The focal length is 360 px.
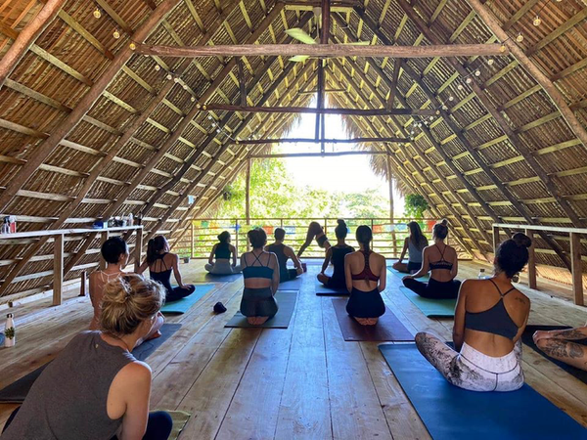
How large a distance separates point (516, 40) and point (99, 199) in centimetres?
649

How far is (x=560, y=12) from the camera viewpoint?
371 cm

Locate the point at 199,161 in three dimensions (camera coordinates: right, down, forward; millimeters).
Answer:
(-2261, -1394, 8531)

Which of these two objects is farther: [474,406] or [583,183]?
[583,183]

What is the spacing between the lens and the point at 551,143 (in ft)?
16.4

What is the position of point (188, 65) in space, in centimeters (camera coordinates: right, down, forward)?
(-161, -238, 547)

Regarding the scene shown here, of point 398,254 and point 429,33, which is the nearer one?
point 429,33

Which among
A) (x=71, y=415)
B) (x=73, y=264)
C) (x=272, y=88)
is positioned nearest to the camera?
(x=71, y=415)

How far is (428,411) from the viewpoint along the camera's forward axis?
81.8 inches

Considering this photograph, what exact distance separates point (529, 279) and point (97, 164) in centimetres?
726

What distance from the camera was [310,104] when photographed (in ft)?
35.3

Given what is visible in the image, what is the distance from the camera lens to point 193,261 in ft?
32.4

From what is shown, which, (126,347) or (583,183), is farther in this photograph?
(583,183)

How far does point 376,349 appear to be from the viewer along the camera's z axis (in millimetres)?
3143

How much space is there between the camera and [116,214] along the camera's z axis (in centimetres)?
705

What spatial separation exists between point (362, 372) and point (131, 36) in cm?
442

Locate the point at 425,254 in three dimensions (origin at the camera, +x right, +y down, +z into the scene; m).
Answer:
(1.80, 0.47, 4.87)

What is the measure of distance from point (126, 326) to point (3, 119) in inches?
147

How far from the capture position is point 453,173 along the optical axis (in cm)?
777

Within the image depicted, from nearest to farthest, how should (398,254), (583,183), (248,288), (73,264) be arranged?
1. (248,288)
2. (583,183)
3. (73,264)
4. (398,254)

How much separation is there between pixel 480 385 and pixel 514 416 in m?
0.24

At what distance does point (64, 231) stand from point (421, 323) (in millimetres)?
4903

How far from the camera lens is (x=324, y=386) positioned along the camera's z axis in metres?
2.45
